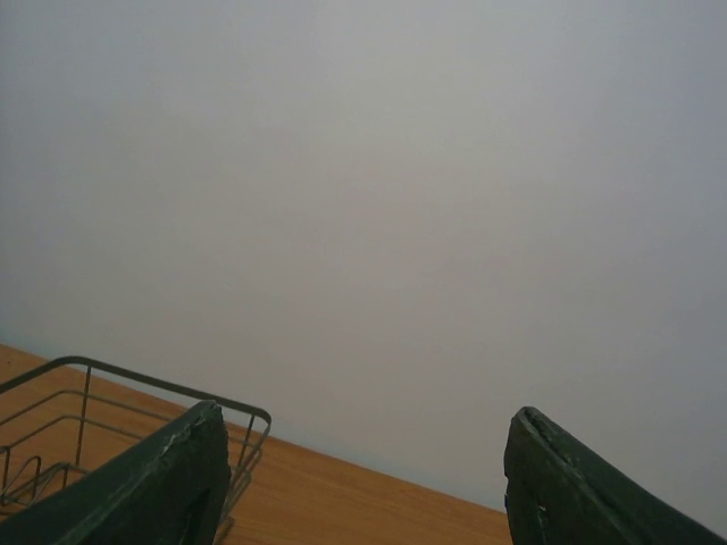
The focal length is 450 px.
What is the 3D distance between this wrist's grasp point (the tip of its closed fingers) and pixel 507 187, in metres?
0.470

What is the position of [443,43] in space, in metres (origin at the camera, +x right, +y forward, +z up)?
(0.092, 0.506, 0.260)

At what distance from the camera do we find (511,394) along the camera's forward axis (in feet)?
1.811

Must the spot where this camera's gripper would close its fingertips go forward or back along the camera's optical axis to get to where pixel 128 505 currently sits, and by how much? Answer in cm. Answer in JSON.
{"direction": "back", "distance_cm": 3.8}

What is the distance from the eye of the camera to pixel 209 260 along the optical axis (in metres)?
0.618

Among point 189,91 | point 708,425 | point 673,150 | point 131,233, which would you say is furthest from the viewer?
point 131,233

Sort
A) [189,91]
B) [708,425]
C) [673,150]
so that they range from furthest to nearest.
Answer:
[189,91], [708,425], [673,150]

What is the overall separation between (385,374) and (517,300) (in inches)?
7.57

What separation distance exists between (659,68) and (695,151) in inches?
3.76

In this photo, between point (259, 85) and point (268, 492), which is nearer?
point (268, 492)

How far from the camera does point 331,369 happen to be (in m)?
0.602

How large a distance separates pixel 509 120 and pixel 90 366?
1.781 ft

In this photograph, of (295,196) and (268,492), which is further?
(295,196)

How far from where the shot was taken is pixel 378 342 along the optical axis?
0.581 meters

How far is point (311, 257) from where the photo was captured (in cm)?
58.3

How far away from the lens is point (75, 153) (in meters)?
0.642

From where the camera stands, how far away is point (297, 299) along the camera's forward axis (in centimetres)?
59.7

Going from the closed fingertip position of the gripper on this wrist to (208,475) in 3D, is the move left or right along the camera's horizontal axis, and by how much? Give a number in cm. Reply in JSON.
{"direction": "left", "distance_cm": 3.1}

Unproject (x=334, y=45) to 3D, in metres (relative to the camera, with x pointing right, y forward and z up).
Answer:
(-0.035, 0.535, 0.271)

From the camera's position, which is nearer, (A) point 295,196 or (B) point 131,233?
(A) point 295,196

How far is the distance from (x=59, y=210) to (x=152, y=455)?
29.24 inches

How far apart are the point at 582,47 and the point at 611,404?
1.345 ft

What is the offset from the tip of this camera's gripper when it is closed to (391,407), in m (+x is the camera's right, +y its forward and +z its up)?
(0.036, 0.495, -0.149)

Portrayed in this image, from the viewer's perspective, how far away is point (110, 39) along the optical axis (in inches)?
23.68

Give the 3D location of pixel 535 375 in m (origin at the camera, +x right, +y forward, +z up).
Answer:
(0.211, 0.542, -0.129)

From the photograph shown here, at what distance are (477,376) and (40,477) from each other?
1.645 feet

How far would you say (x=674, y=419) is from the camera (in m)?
0.514
